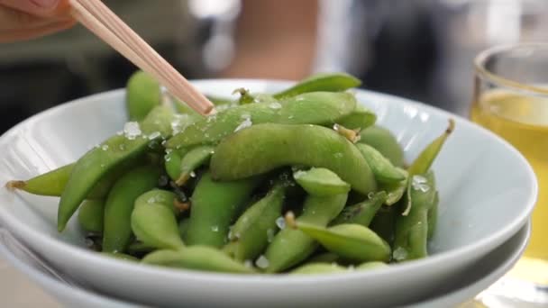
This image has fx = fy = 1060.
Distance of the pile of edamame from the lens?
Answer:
32.9 centimeters
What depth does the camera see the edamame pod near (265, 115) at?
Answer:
33.9 centimeters
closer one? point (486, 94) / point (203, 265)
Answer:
point (203, 265)
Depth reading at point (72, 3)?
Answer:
34.8 centimeters
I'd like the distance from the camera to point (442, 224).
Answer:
36.4 centimeters
